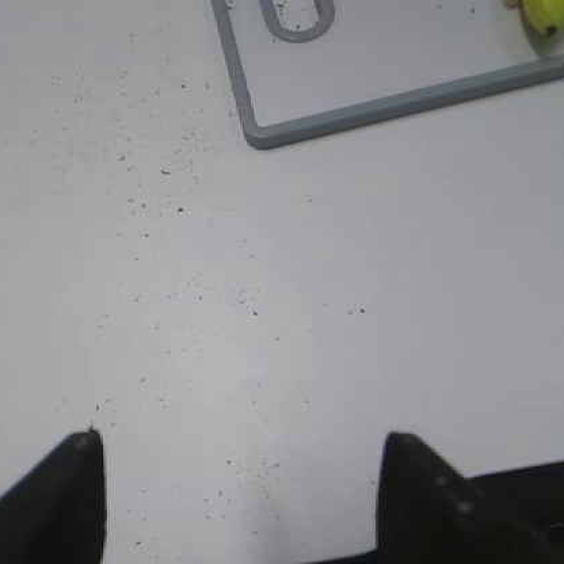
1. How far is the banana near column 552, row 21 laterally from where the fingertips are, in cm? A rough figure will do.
Right by 16 centimeters
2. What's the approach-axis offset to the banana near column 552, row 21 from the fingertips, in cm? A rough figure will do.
27 centimeters
